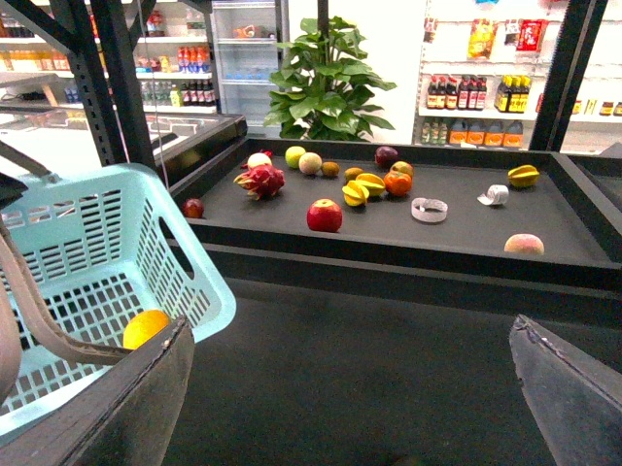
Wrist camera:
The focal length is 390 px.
How far from the basket at pixel (98, 252) is pixel (280, 148) in centimeters?
Answer:
114
distance camera pixel (106, 151)
Report lengths in centimeters.
Answer:
83
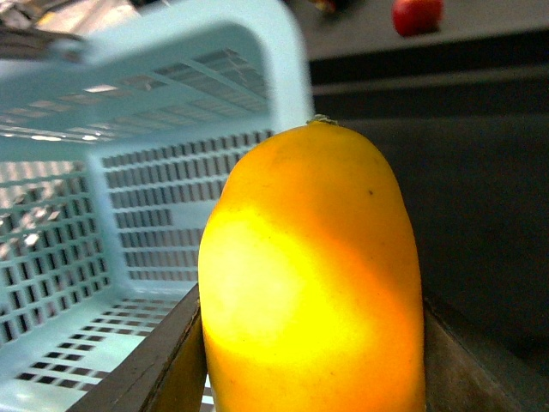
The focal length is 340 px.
How far from the yellow-orange mango at pixel (314, 275) is pixel (379, 390) in centimeters?
Answer:
3
distance camera the yellow-orange mango at pixel (314, 275)
Report lengths in centimeters.
Answer:
7
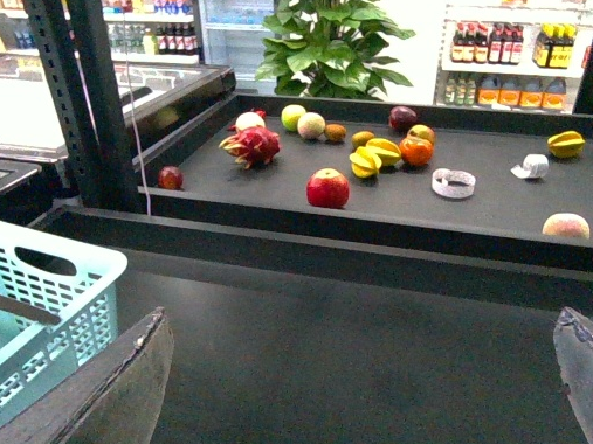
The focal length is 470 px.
How far from the red apple at pixel (326, 188) is the dragon fruit at pixel (253, 146) in centimeters?
Answer:
30
distance camera the table at pixel (350, 373)
Report lengths in centimeters.
Answer:
64
